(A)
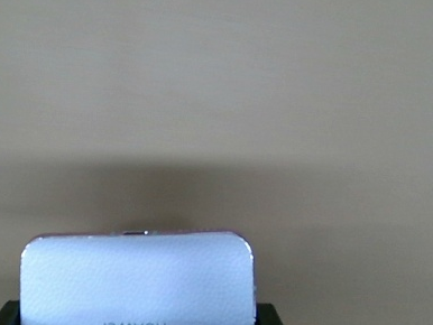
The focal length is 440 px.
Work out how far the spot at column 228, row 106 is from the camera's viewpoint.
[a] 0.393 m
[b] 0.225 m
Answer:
[b]
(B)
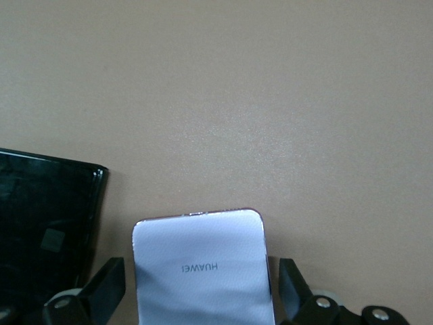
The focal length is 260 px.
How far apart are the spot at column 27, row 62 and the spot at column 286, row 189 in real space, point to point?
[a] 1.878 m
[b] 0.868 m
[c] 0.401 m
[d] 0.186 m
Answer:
[d]
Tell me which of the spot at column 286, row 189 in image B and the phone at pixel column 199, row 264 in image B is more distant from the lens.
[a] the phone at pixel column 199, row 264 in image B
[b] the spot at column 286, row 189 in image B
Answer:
[b]
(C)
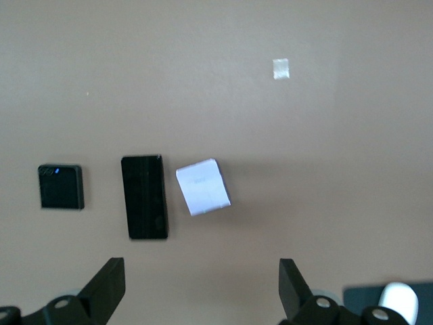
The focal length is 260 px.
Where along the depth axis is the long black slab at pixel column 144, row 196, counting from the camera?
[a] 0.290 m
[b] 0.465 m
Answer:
[b]
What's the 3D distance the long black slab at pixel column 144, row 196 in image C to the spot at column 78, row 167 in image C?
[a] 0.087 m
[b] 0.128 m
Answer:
[b]
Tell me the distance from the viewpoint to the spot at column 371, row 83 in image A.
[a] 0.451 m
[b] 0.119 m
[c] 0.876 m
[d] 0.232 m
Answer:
[d]
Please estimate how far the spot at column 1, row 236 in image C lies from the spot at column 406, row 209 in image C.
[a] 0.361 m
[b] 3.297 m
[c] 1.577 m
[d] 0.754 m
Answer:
[d]
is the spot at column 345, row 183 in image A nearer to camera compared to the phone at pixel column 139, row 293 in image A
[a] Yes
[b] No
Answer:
[b]
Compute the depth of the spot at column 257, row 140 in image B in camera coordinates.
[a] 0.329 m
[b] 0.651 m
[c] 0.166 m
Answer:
[c]
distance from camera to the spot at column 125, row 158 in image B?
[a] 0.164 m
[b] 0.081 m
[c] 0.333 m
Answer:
[a]
